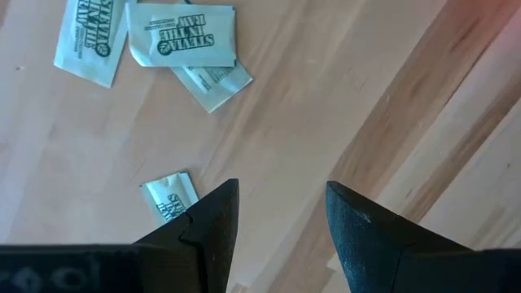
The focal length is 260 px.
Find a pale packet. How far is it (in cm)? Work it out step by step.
Position in the image: (168, 192)
Edges: (149, 205), (193, 187)
Size in the image = sqrt((193 - 149)**2 + (205 - 187)**2) = 48 px
Actual size ~ 3.5 cm
Depth = focal length * actual size / size in the image = 260 * 3.5 / 48 = 19.0 cm
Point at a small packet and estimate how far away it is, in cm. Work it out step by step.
Position in the image: (93, 32)
Edges: (61, 27), (123, 44)
Size in the image = sqrt((123 - 61)**2 + (44 - 27)**2) = 64 px
Actual size ~ 3.6 cm
Depth = focal length * actual size / size in the image = 260 * 3.6 / 64 = 14.6 cm
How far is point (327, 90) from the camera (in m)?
0.18
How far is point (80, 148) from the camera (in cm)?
17.5
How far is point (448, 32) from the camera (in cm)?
17.0
